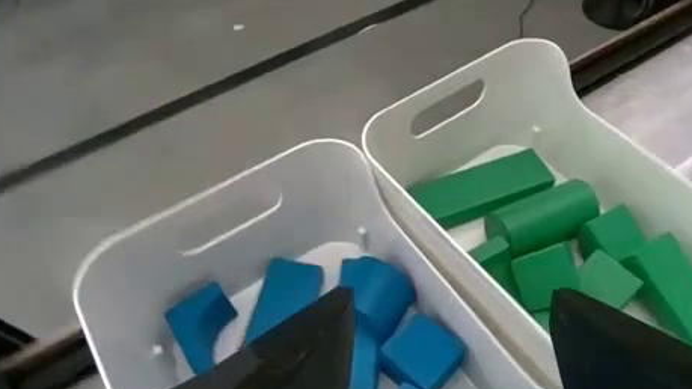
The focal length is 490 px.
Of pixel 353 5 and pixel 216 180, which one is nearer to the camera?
pixel 216 180

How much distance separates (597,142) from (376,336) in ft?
0.579

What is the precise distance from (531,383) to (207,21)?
2059 millimetres

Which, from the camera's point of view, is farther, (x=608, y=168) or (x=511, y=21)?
(x=511, y=21)

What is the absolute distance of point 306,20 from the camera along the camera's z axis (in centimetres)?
195.4

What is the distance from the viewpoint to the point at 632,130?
1.126 ft

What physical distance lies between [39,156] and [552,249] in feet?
5.783

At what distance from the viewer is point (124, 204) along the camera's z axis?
149.1 centimetres

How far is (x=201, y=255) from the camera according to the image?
0.248 metres

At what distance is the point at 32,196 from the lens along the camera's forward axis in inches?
60.68

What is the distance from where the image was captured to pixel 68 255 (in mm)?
1399

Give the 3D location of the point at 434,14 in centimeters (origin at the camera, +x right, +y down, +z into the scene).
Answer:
(35.1, -69.7, 191.5)

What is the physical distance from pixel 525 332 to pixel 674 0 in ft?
1.409

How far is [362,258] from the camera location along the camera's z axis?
26.8cm

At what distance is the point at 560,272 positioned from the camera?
24.8cm

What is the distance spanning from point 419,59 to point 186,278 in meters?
1.636

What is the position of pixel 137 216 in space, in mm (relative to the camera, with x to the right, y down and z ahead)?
(-590, 66, 1459)

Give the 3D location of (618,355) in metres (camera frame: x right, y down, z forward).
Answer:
(0.043, 0.025, 0.071)

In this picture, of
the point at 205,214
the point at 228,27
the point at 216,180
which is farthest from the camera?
the point at 228,27

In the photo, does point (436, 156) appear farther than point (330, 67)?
No

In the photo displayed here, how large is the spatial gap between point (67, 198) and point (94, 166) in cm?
12.9

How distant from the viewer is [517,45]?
0.924 feet

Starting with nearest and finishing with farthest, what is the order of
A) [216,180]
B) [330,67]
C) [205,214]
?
[205,214], [216,180], [330,67]
